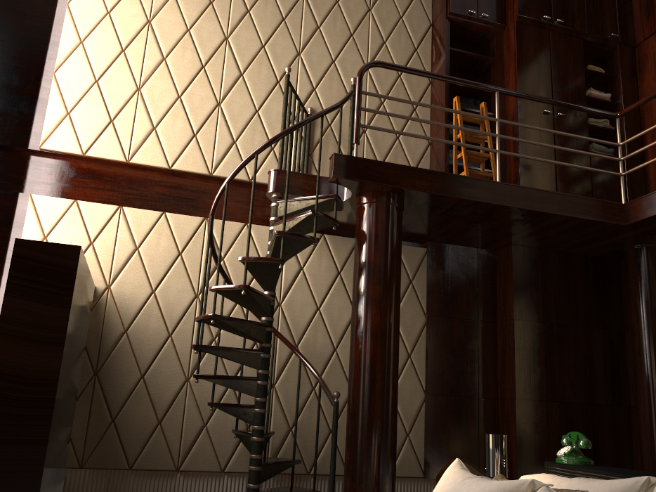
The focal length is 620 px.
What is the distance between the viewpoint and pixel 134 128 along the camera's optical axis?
4.61 metres

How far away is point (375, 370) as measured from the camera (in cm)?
374

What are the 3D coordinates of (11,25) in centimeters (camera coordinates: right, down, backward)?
(-232, -161, -455)

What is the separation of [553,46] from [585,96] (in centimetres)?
52

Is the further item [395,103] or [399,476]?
[395,103]

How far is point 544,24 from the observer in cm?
542

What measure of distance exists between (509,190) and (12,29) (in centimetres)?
375

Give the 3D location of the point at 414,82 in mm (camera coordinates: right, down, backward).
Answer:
(754, -1431, -5432)

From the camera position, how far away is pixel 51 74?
456 cm

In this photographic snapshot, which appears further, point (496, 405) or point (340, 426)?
point (496, 405)

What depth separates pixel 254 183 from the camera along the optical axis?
3812mm

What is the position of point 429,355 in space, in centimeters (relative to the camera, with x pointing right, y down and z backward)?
(79, 86, -487)

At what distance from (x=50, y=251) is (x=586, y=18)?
4.89 meters

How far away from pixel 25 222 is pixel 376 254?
239cm

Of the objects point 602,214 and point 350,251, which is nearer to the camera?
point 602,214

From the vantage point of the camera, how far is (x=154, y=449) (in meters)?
4.16

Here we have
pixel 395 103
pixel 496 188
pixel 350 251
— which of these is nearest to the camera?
pixel 496 188

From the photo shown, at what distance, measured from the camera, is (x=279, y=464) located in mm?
3950

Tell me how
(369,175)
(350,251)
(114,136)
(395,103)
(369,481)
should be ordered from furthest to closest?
(395,103) > (350,251) > (114,136) > (369,175) > (369,481)

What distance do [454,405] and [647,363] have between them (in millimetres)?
1413

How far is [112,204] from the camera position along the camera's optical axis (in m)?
4.54

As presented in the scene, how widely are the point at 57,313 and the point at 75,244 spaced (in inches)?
54.0

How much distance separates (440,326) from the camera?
195 inches
